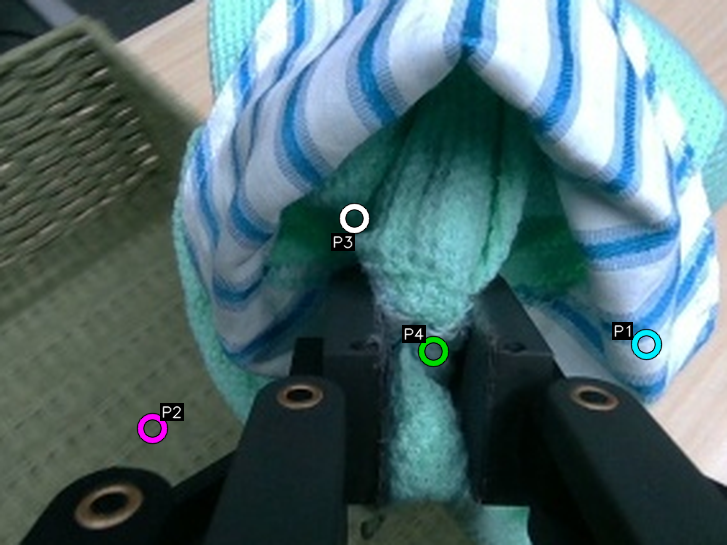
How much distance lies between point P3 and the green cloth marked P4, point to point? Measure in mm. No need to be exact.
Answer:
The direct distance between point P3 and the green cloth marked P4 works out to 28 mm.
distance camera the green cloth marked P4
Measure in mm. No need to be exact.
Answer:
In this image, the depth of the green cloth marked P4 is roughly 93 mm.
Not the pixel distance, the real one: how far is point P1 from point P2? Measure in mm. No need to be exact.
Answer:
The direct distance between point P1 and point P2 works out to 255 mm.
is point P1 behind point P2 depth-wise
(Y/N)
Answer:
N.
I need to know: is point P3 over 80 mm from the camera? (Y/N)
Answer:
Y.
